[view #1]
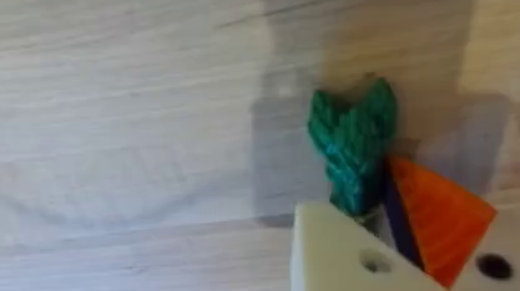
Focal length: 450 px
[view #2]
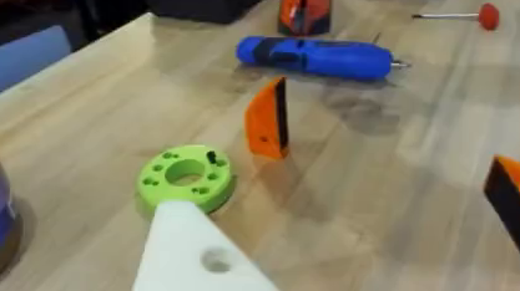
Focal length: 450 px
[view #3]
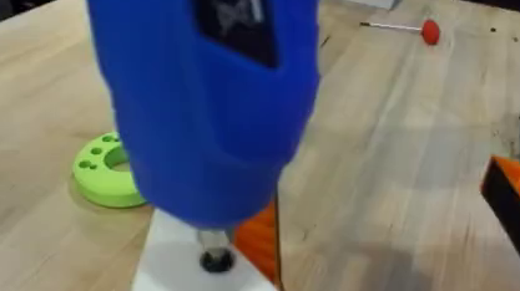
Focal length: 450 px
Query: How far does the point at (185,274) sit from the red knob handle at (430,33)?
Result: 672 millimeters
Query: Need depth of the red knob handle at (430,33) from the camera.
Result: 694 millimeters
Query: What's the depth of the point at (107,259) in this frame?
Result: 340 millimeters
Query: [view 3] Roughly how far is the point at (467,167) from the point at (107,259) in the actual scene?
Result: 349 millimeters
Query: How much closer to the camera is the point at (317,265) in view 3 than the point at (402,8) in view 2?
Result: 404 millimeters
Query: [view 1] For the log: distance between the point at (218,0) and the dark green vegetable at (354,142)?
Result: 75 millimeters
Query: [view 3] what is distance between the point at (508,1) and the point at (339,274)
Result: 1607 millimeters
